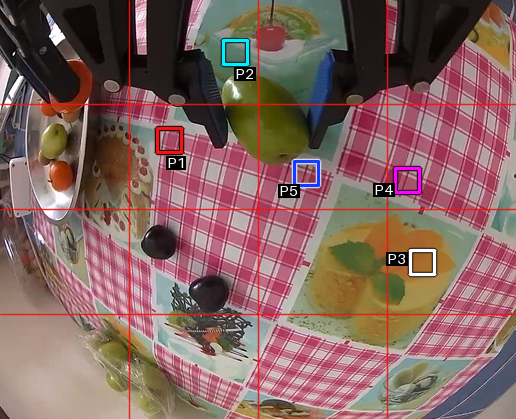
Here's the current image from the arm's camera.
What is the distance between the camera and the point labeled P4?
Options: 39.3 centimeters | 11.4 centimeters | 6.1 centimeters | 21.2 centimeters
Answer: 11.4 centimeters
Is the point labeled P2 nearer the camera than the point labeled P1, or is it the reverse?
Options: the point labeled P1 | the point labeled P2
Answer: the point labeled P2
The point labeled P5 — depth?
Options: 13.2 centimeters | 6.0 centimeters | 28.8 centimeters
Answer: 13.2 centimeters
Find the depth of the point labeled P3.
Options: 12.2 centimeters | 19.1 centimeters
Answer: 12.2 centimeters
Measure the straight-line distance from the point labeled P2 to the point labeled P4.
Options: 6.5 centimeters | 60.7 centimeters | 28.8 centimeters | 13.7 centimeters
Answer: 13.7 centimeters
